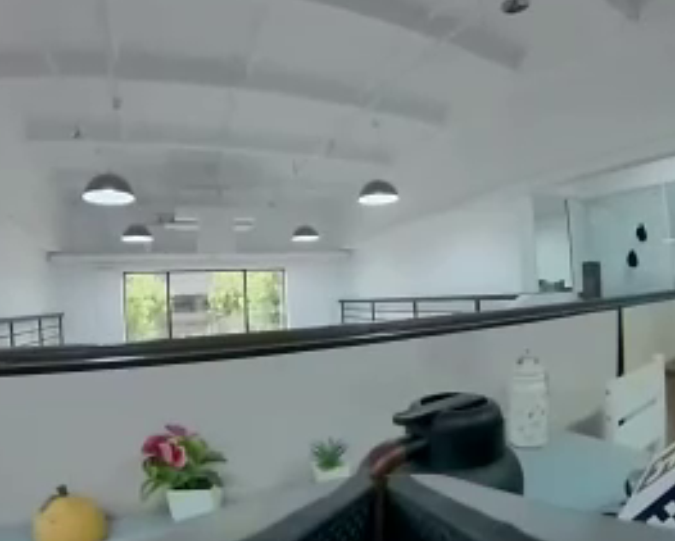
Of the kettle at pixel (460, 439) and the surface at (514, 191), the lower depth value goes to the kettle at pixel (460, 439).
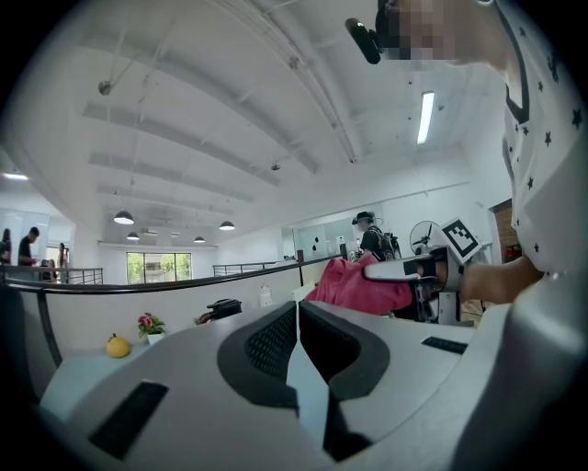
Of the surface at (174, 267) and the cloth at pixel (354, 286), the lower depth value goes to the cloth at pixel (354, 286).
